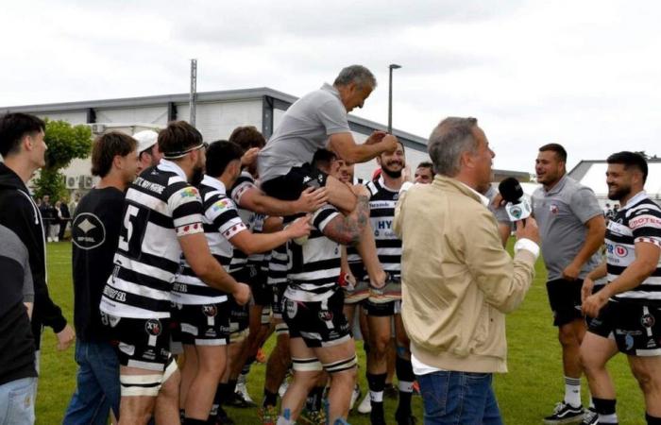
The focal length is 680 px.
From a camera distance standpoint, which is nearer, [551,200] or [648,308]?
[648,308]

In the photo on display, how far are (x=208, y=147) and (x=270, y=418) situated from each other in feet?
8.00

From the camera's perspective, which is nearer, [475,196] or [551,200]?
[475,196]

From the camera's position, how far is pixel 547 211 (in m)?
7.24

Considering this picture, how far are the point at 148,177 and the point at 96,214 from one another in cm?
58

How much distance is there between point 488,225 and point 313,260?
2.13 metres

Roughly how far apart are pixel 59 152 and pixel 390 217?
32929 millimetres

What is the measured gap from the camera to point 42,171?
36.0 meters

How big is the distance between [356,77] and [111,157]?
195cm

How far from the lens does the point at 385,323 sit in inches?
257

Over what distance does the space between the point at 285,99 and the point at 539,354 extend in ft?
105

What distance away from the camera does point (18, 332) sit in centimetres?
296

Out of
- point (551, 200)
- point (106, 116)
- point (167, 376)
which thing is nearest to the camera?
point (167, 376)

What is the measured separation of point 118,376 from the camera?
4398mm

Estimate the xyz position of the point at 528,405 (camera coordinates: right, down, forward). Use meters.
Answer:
(2.10, 2.05, 7.19)

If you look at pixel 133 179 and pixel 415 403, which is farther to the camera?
pixel 415 403

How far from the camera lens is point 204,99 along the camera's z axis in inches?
1650

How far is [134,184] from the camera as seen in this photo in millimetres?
4172

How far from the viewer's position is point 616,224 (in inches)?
223

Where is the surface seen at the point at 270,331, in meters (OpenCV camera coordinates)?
(-0.68, 1.35, 7.69)

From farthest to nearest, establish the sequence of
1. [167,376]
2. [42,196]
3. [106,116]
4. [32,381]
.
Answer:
[106,116] → [42,196] → [167,376] → [32,381]

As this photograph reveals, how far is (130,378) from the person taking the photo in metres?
4.10

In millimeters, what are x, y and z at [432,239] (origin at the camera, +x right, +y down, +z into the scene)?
(520, 137, 3434)
